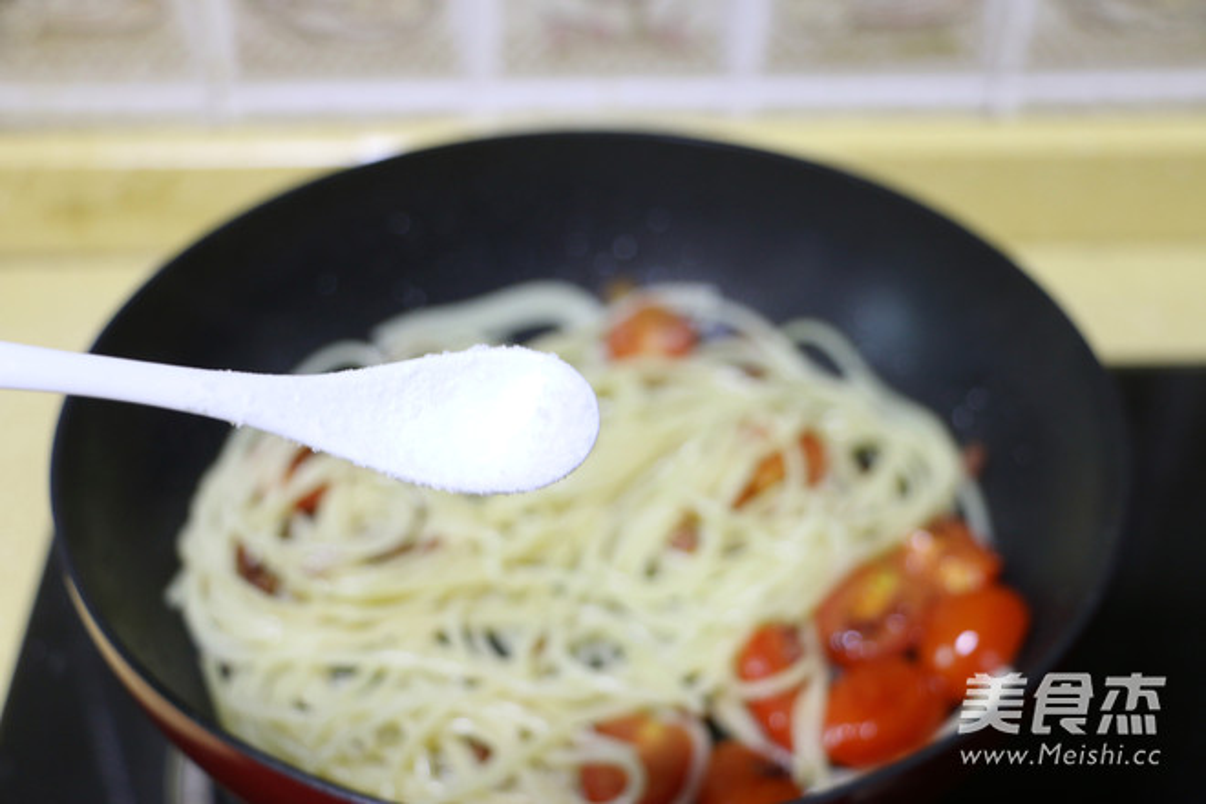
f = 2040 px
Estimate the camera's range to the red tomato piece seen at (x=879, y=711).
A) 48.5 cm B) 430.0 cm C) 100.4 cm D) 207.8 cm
A
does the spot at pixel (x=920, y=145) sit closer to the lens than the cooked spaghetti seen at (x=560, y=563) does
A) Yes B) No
B
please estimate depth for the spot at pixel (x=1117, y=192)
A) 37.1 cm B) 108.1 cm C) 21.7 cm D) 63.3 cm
D
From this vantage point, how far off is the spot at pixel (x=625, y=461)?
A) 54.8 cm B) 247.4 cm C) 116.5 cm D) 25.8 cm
A
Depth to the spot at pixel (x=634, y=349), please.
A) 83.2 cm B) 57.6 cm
B
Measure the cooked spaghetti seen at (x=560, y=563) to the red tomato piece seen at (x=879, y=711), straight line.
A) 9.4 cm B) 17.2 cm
A
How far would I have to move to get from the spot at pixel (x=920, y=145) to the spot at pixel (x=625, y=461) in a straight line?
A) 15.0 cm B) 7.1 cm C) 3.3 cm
A
